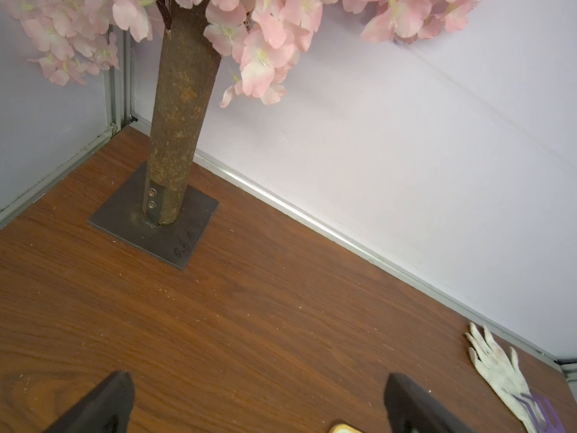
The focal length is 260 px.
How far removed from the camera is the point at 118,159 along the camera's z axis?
0.405 metres

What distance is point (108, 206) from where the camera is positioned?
347mm

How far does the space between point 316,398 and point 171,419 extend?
187 mm

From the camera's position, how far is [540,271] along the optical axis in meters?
0.556

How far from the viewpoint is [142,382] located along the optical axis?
25.4 centimetres

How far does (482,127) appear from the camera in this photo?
408mm

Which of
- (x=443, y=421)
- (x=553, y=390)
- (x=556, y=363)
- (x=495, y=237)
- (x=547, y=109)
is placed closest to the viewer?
(x=443, y=421)

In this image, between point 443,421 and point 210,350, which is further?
point 210,350

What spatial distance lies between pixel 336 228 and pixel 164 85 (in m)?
0.426

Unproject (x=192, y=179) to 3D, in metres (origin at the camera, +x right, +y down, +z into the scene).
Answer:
(-0.178, -0.062, 0.456)

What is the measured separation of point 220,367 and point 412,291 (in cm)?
43.5

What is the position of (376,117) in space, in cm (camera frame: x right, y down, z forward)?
(13.2, -14.1, 42.2)

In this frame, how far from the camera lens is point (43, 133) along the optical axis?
0.336 metres

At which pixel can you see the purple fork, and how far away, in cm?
[541,416], 53.0 cm

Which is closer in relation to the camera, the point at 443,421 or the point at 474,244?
the point at 443,421

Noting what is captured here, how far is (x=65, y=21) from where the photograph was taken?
26.4cm

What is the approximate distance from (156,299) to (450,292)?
63.2 centimetres

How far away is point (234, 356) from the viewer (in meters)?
0.318
